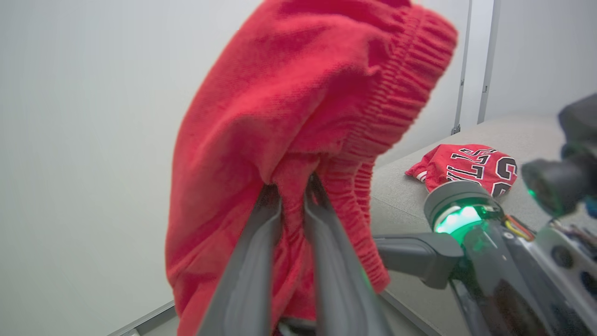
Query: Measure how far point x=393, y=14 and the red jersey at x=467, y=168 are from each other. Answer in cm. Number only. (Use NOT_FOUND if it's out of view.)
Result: 46.7
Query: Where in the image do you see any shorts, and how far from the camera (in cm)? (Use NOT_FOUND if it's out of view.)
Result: x=298, y=116, 7.6 centimeters
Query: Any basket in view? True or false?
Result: false
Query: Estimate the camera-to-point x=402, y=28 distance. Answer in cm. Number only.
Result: 7.7
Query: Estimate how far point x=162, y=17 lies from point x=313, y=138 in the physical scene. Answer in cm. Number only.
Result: 58.1
